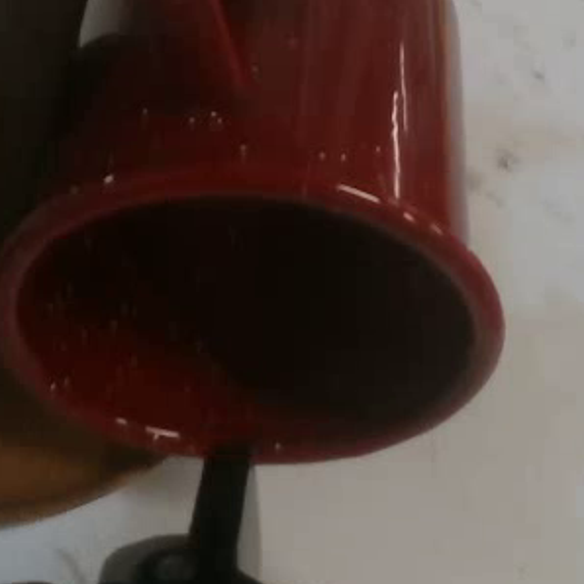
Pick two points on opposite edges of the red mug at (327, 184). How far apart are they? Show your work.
Real span: about 7.5 cm
Edge pixels: (78, 98), (464, 231)
Span in pixels = sqrt((464 - 78)^2 + (231 - 98)^2) = 408 px
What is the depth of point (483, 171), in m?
0.39
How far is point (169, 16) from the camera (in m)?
0.20
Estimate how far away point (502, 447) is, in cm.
34.4
